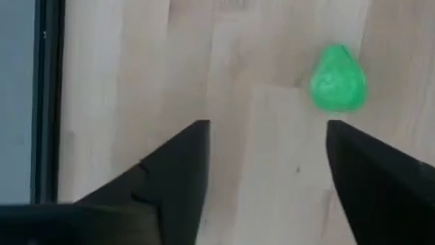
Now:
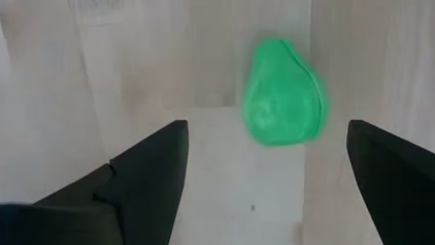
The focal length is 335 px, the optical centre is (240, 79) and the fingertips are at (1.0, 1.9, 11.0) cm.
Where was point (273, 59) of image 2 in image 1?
[336, 53]
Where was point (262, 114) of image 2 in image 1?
[325, 82]
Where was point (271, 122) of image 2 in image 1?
[330, 89]
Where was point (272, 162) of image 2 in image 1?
[319, 134]
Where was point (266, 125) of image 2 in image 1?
[327, 90]
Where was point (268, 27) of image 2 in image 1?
[333, 39]
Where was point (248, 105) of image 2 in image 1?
[316, 77]
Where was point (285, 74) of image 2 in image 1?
[343, 62]
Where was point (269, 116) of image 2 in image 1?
[330, 83]
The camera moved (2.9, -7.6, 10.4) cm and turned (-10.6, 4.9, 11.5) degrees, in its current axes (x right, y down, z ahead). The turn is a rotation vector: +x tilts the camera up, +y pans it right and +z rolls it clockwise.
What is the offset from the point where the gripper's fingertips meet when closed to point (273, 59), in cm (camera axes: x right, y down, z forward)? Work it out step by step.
Same point in image 1: (336, 53)
Lens distortion: small
Corrected for the turn = (336, 53) rotated by (10.6, -4.9, -11.5) degrees = (295, -26)
Parallax in y = -26 - 59 = -85 px
Pixels from centre = -26 - 79 = -105 px
Depth = (focal length * move down - pixels from centre * move ahead) / parallax = (335 * (-7.6) - (-105) * 10.4) / (-85) = (-2546 - (-1092)) / (-85) = -1454 / (-85) = 17.1 cm
Right of the camera = (x - centre x) * depth / focal length = (273 - 240) * 17.1 / 335 = 1.7 cm
Down from the camera = (y - centre y) * depth / focal length = (59 - 79) * 17.1 / 335 = -1.0 cm
From the fingertips = (right, down, depth) - fingertips = (1.7, -1.0, 17.1) - (1.0, 1.9, 11.0) = (0.7, -2.9, 6.1) cm
Is that point where the fingertips would close? no
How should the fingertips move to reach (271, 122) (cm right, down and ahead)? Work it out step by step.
Same point in image 1: (330, 89)
Lens distortion: small
Corrected for the turn = (330, 89) rotated by (10.6, -4.9, -11.5) degrees = (295, 12)
Parallax in y = 12 - 122 = -110 px
Pixels from centre = 12 - 79 = -67 px
Depth = (focal length * move down - pixels from centre * move ahead) / parallax = (335 * (-7.6) - (-67) * 10.4) / (-110) = (-2546 - (-696.8)) / (-110) = -1849.2 / (-110) = 16.8 cm
Right of the camera = (x - centre x) * depth / focal length = (271 - 240) * 16.8 / 335 = 1.6 cm
Down from the camera = (y - centre y) * depth / focal length = (122 - 79) * 16.8 / 335 = 2.2 cm
From the fingertips = (right, down, depth) - fingertips = (1.6, 2.2, 16.8) - (1.0, 1.9, 11.0) = (0.6, 0.3, 5.8) cm
Is that point where the fingertips would close? no
